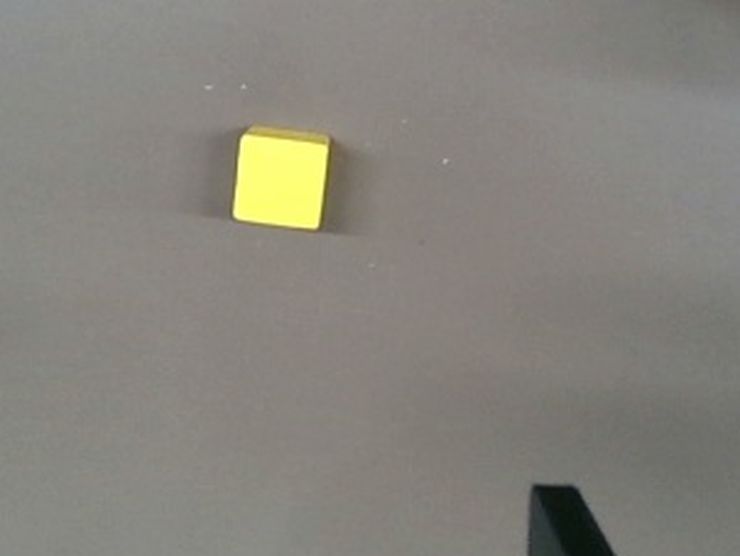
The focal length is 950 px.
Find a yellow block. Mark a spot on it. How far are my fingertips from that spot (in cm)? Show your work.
Where the fingertips would meet: pixel (259, 508), depth ~ 16.4 cm
Yellow block: pixel (280, 182), depth ~ 54.0 cm
Forward = object depth - fingertip depth = 54.0 - 16.4 = 37.6 cm
Right of the fingertips ~ -1.3 cm
Down from the fingertips ~ -4.9 cm
Distance = sqrt(forward**2 + right**2 + down**2) = sqrt(37.6**2 + (-1.3)**2 + (-4.9)**2) = 37.9 cm
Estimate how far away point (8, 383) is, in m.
0.618
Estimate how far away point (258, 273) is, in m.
0.601
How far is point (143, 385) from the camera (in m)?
0.615
